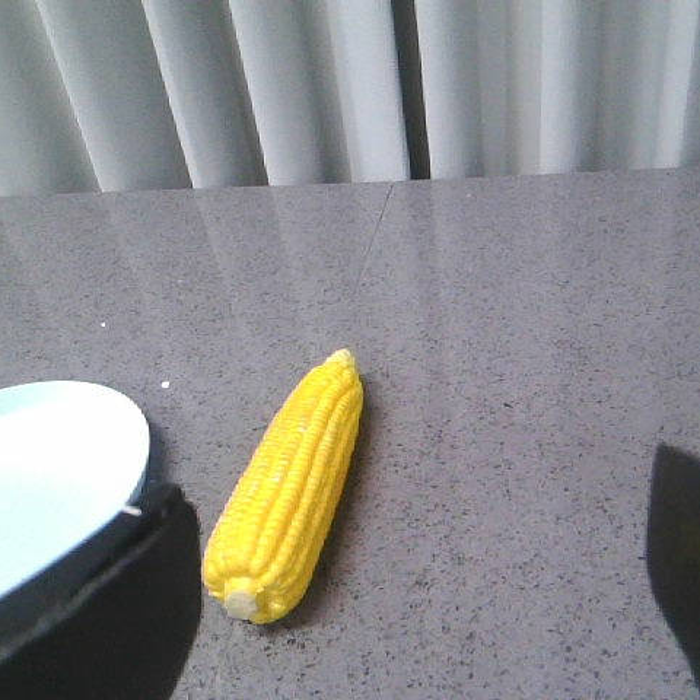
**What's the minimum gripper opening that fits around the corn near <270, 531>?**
4.7 centimetres

